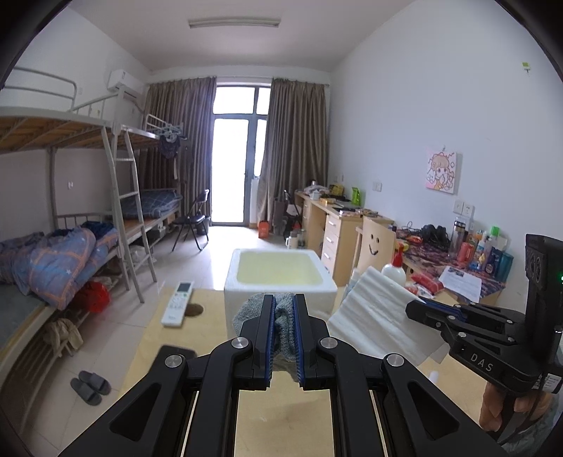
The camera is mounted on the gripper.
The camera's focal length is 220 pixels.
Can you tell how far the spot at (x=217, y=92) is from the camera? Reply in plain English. It's roughly 3.02m from the lens.
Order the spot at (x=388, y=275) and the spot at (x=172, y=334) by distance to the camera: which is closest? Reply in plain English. Closer: the spot at (x=172, y=334)
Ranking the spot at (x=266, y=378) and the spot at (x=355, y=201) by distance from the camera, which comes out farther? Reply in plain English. Looks like the spot at (x=355, y=201).
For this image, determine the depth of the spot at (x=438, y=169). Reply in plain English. Roughly 1.22m.
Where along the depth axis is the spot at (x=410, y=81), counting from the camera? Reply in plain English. Roughly 1.28m from the viewpoint.
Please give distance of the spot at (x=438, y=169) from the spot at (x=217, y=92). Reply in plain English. About 3.61m.
